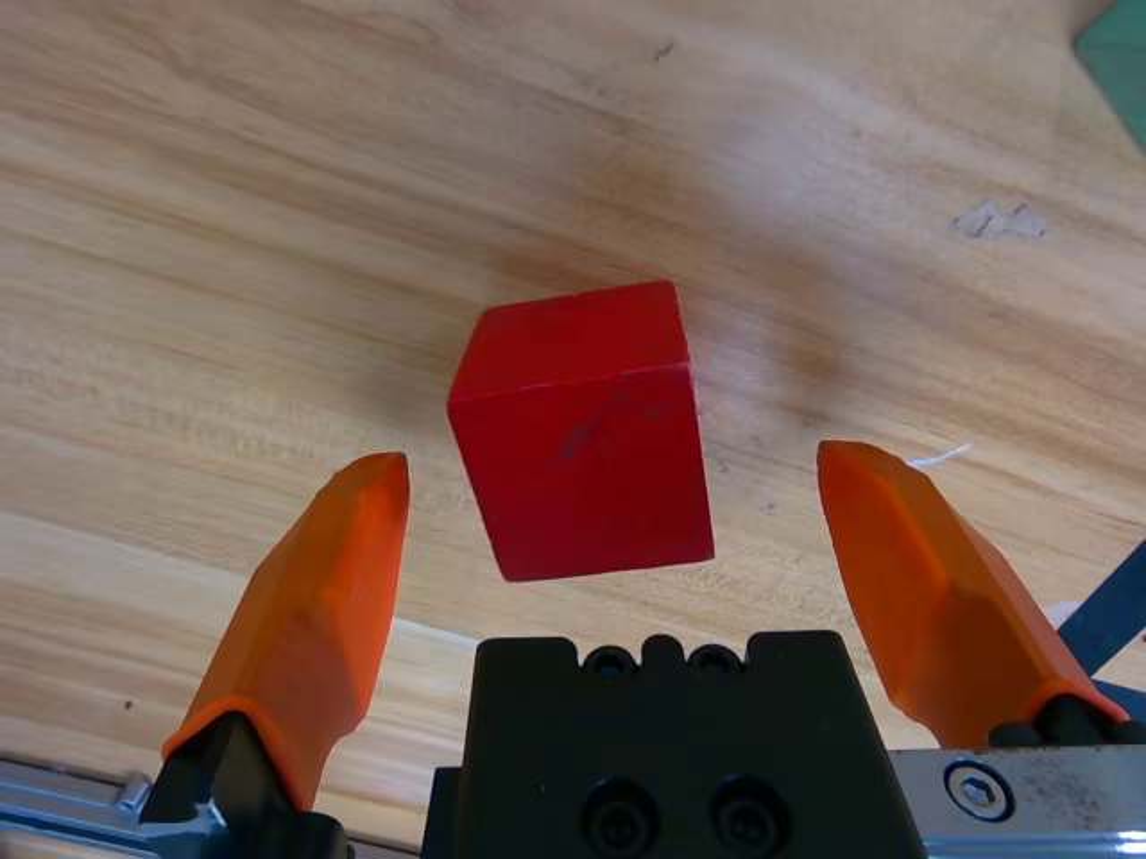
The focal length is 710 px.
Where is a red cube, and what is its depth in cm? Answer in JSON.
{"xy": [570, 394], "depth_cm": 10.8}
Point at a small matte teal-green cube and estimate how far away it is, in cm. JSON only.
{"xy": [1112, 49], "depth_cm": 11.7}
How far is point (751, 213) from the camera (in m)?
0.135
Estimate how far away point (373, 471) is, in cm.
12.7
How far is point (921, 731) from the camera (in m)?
0.208
